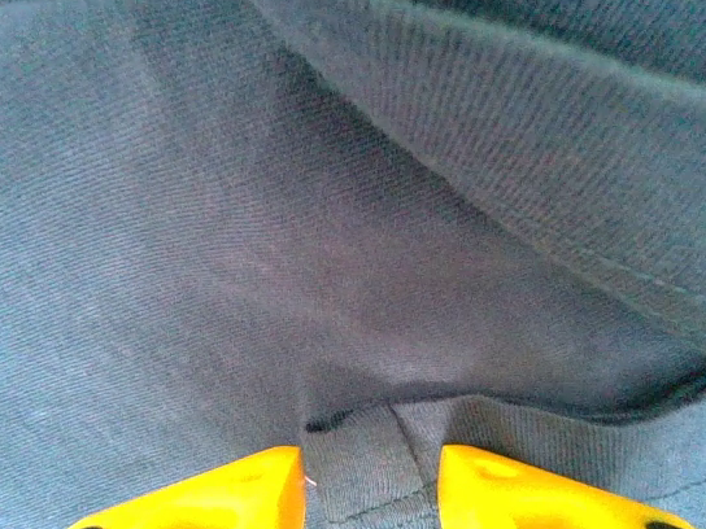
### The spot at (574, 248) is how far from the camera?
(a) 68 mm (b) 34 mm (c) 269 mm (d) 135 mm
(a)

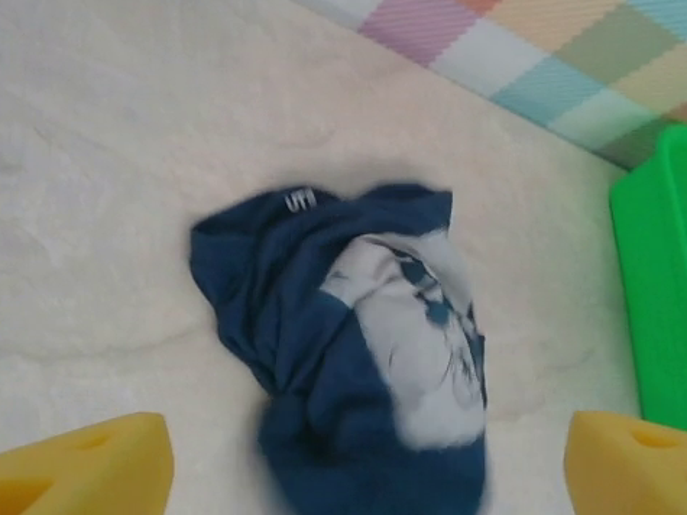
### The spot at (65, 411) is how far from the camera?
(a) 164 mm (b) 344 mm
(b)

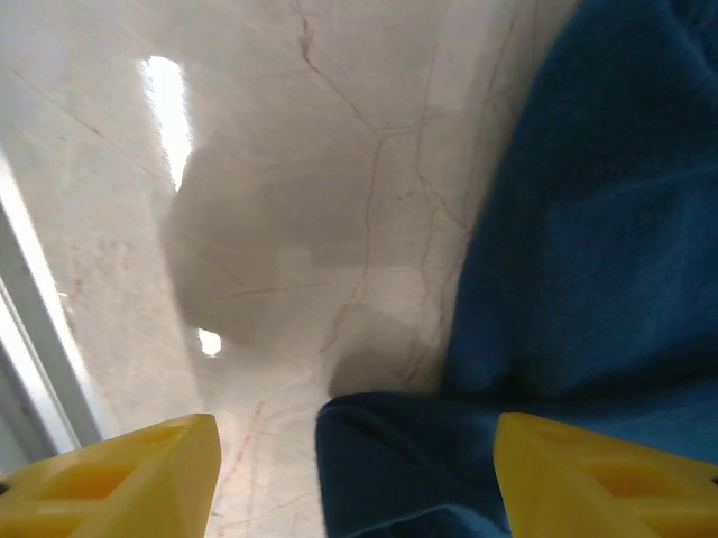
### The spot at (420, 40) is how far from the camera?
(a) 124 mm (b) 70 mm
(b)

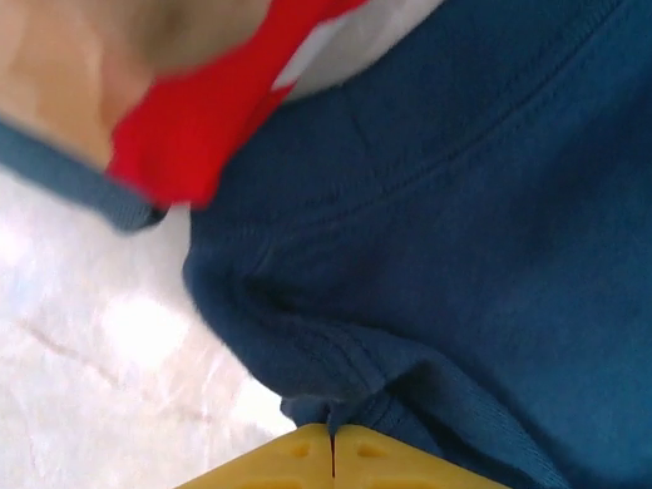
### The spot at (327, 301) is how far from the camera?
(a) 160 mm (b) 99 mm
(b)

